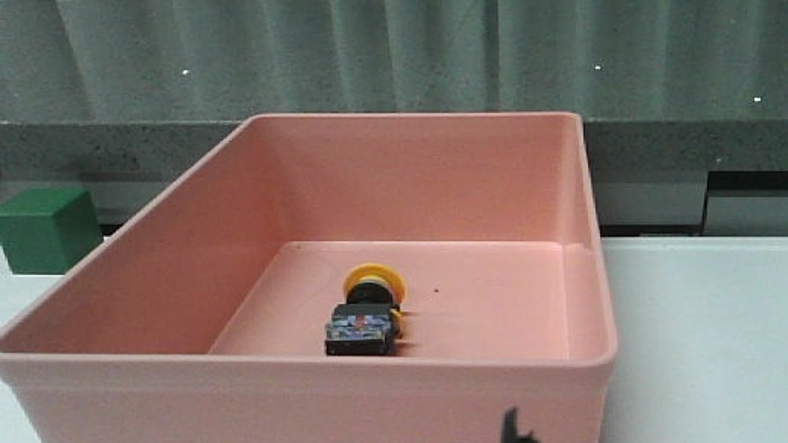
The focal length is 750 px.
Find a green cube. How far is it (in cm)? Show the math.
Pixel: (49, 223)
Edge pixels: (51, 188), (51, 272)
Size in the image = 272 − 188 = 84 px
Real size ≈ 6.4 cm
Depth = focal length × real size ÷ size in the image = 750 × 6.4 ÷ 84 = 57.1 cm
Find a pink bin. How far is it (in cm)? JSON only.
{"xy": [185, 399], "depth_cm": 28.5}
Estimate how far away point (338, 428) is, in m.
0.290
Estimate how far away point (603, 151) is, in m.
0.564
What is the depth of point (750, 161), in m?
0.559
